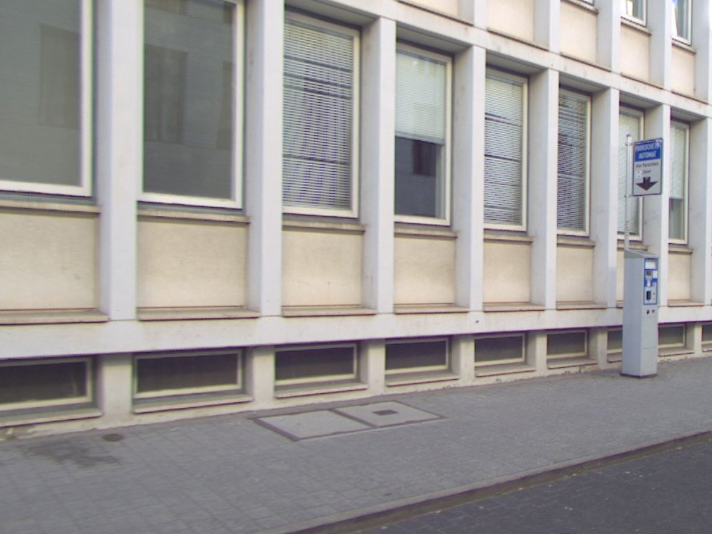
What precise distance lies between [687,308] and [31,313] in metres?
9.05

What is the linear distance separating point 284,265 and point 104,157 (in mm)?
1864

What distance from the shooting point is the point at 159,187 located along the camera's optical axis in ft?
21.5

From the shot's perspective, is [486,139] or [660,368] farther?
[660,368]

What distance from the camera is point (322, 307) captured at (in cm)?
713

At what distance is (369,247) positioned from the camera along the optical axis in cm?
750

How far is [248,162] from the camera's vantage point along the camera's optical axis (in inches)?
270

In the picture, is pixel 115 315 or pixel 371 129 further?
pixel 371 129

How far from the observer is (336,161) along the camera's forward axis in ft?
24.5

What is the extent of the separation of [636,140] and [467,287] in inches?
130

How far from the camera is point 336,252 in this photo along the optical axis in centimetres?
737

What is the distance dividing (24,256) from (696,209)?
970 centimetres

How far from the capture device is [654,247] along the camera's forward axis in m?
10.3

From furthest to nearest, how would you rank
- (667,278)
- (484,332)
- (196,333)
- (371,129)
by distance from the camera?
(667,278) > (484,332) > (371,129) > (196,333)

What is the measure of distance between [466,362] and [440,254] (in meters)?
1.27

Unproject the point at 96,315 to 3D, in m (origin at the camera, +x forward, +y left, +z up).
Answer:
(5.88, 2.04, -0.37)

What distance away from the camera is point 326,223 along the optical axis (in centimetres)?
726

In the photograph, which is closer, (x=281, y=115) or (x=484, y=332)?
(x=281, y=115)

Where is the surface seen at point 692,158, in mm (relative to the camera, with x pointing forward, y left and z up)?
(10991, -5562, 1734)

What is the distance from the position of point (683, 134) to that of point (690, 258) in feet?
6.46

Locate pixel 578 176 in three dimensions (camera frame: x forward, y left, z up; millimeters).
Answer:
(9885, -3244, 1277)

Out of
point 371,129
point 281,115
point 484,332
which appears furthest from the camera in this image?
point 484,332

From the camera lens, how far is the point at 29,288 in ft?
19.3
